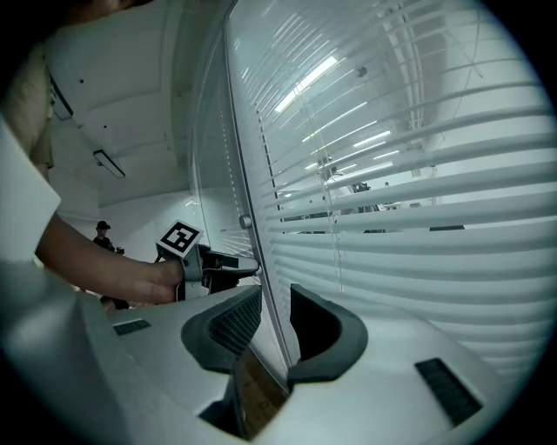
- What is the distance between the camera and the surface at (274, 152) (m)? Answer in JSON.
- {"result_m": 0.220}
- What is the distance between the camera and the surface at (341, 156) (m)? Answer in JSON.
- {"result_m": 0.132}
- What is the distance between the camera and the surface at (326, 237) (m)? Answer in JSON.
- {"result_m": 0.175}
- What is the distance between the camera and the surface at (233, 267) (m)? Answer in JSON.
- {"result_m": 0.228}
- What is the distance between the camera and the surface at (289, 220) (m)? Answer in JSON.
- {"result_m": 0.235}
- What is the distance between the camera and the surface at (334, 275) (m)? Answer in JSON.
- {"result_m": 0.173}
